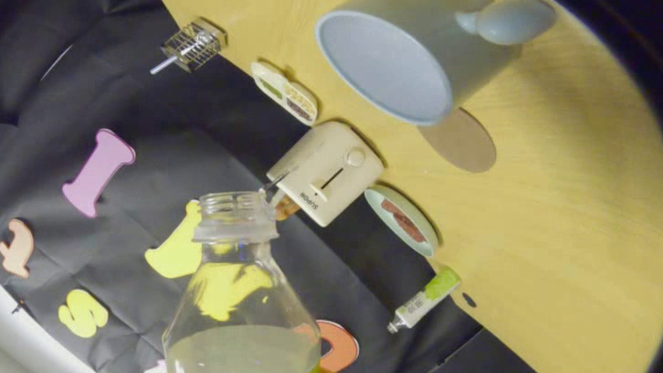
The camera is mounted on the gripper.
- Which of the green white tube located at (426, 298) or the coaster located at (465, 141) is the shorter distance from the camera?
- the coaster
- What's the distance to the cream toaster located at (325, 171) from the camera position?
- 0.453 m
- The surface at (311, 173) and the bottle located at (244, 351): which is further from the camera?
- the surface at (311, 173)
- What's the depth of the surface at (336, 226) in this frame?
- 0.798 m
